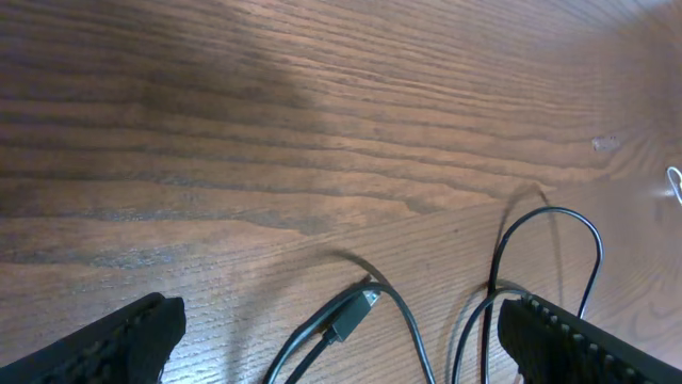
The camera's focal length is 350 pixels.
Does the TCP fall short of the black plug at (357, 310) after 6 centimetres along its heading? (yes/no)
yes
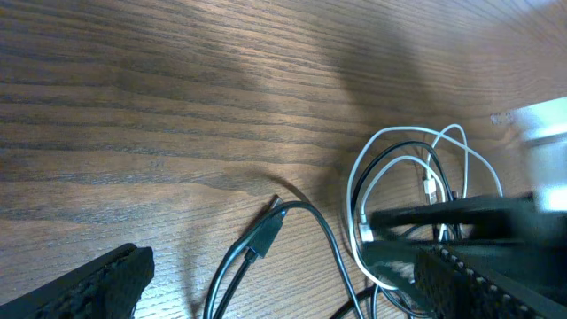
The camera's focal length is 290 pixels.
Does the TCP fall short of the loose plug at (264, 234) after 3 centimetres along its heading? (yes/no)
yes
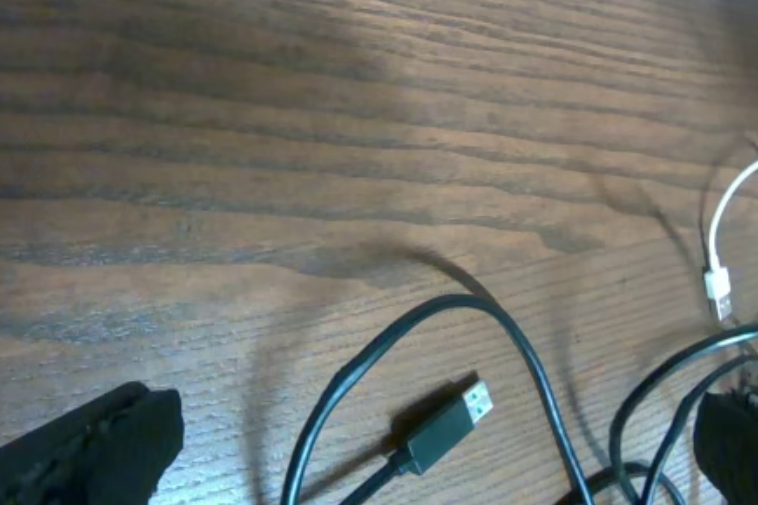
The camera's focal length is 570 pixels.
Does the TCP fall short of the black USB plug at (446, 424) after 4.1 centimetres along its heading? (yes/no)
yes
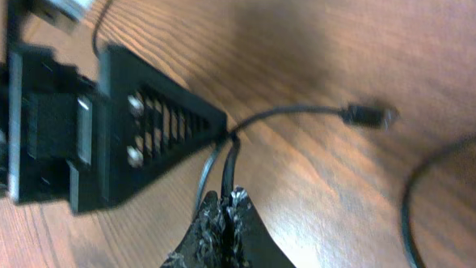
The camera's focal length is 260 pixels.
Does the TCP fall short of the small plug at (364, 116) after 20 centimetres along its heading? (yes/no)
no
